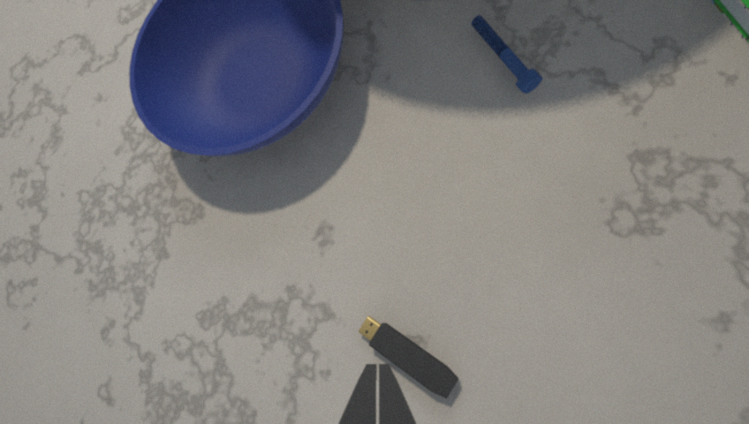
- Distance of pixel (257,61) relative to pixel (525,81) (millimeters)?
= 137
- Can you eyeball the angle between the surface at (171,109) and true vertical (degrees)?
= 39
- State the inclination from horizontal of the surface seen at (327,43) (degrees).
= 44
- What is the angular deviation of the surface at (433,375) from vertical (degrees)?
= 90
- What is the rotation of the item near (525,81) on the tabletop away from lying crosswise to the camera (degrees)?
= 60
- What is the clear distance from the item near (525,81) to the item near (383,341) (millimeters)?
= 116
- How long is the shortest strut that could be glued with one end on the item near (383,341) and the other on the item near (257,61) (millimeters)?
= 86
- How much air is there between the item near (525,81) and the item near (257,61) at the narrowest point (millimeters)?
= 60
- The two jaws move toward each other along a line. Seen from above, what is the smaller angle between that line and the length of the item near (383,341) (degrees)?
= 34
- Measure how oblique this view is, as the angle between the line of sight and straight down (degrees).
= 20
